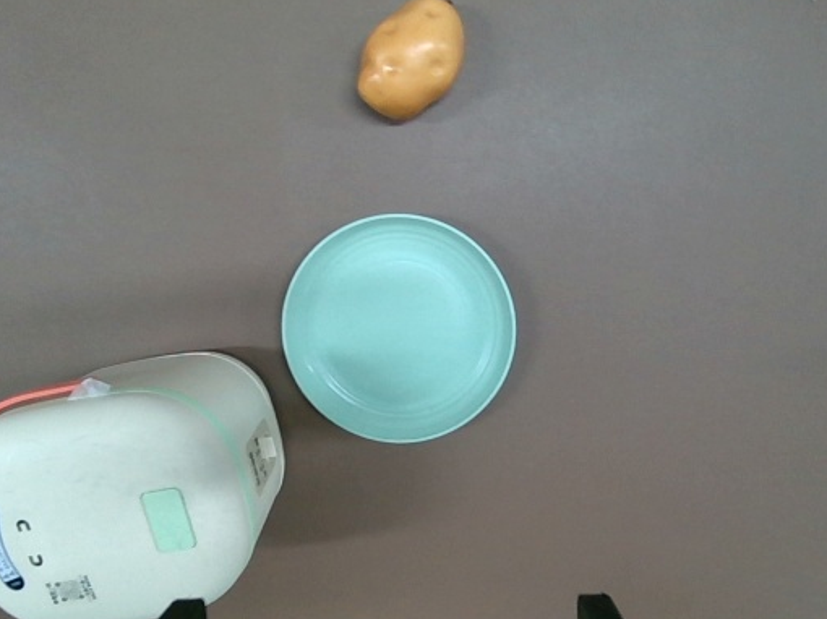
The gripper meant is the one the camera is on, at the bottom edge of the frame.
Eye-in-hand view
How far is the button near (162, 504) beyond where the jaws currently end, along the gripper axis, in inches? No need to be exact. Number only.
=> 9
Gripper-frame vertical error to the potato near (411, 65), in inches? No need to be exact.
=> up: 9
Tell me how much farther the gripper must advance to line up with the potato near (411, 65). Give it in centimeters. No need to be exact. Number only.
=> 33
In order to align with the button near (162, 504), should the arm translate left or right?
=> left
